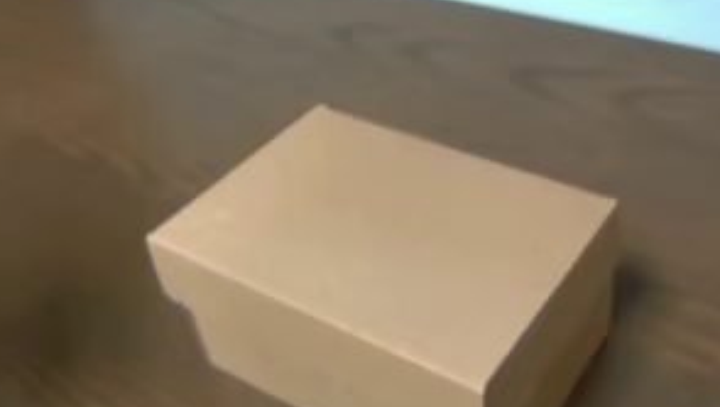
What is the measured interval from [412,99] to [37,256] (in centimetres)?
30.1

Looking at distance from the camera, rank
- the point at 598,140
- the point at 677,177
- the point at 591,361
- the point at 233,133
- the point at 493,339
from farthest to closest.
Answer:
the point at 233,133 → the point at 598,140 → the point at 677,177 → the point at 591,361 → the point at 493,339

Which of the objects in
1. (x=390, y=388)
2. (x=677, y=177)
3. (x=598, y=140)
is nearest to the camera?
(x=390, y=388)

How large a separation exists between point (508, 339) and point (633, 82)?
0.395 metres

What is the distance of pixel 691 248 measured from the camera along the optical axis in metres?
0.486

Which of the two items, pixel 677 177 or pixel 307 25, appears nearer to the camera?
pixel 677 177

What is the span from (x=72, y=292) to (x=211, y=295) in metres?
0.177

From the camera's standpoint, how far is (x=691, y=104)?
0.609 m

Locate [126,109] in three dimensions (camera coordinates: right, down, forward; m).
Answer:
(-0.192, -0.079, 0.722)

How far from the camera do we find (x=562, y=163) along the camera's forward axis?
1.887ft

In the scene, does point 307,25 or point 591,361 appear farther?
point 307,25

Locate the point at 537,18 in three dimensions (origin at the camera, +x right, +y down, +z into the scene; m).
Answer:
(0.171, -0.177, 0.753)

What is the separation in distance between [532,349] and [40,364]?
312 mm

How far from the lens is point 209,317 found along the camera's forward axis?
431 millimetres

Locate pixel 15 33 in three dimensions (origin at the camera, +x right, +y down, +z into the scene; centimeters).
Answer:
(-33.4, -16.8, 86.9)

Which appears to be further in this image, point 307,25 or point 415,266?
point 307,25

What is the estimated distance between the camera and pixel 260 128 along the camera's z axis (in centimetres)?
66.8

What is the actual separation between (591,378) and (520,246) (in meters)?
0.110

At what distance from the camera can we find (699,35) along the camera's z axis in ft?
2.226

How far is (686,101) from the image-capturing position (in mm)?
613

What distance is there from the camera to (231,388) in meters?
0.464

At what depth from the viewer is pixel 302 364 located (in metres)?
0.397

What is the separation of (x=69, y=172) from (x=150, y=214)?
9.8cm
